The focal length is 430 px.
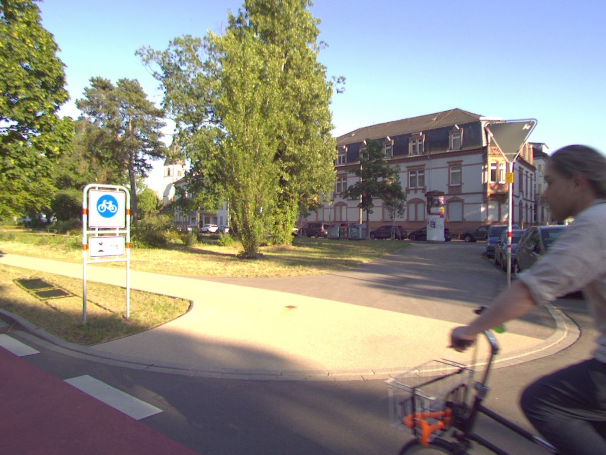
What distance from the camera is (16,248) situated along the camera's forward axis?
971 inches

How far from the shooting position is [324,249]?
2239cm

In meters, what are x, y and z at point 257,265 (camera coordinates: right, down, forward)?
(-1.41, 1.15, 13.52)

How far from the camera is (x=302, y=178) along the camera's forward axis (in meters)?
21.8

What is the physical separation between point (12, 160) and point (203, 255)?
7.41 meters

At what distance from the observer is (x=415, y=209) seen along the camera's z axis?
50.9 m

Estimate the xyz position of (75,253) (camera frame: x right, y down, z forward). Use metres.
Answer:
(-10.72, 1.19, 20.08)

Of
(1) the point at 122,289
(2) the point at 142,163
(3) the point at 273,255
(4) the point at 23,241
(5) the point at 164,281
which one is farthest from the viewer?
(2) the point at 142,163

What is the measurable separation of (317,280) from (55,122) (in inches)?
354

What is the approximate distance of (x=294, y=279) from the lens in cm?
1093

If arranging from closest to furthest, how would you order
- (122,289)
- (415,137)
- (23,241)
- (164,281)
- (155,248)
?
(122,289)
(164,281)
(155,248)
(23,241)
(415,137)

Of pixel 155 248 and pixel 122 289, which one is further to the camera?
pixel 155 248

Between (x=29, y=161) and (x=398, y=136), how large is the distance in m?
46.1

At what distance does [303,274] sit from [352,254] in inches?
304

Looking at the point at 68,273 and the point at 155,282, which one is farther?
the point at 68,273

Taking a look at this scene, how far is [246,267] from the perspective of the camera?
13130mm

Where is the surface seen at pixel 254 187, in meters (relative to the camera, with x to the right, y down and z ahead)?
(-1.77, -1.43, 15.78)

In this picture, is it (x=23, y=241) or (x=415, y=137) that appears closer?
(x=23, y=241)

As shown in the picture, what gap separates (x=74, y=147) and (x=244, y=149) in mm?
5602

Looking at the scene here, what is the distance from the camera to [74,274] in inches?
487

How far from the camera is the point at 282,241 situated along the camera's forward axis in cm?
2227

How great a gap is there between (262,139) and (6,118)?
25.7ft

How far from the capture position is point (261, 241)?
16.1 metres
